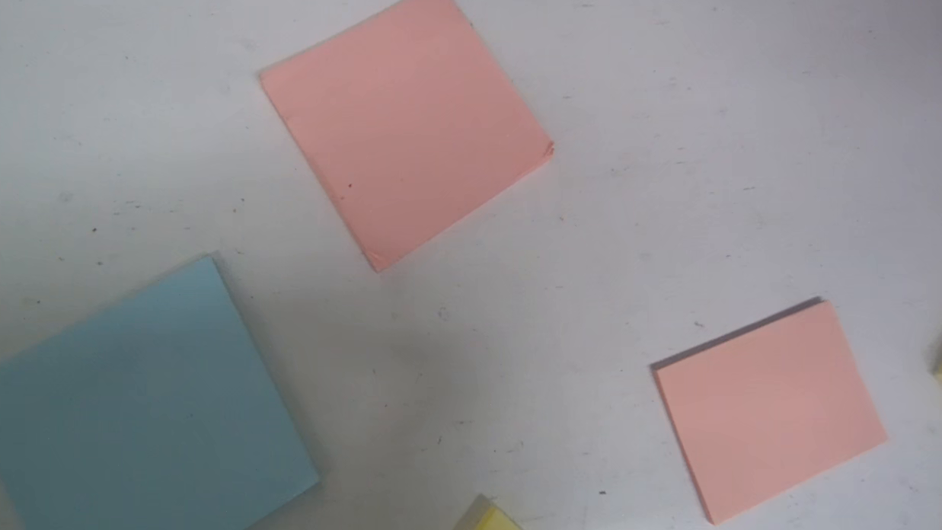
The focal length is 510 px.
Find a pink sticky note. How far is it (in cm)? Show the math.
Pixel: (415, 129)
Endpoints: (351, 28), (467, 213)
Size in pixels = √((467 - 351)² + (213 - 28)²) = 218 px
Physical size ≈ 7.8 cm
Depth = focal length · physical size / size in pixels = 510 · 7.8 / 218 = 18.2 cm
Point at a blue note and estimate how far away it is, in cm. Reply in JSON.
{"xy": [146, 446], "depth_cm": 15.5}
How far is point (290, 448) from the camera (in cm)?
16.1
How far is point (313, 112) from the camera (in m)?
0.181
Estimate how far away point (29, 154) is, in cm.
16.7
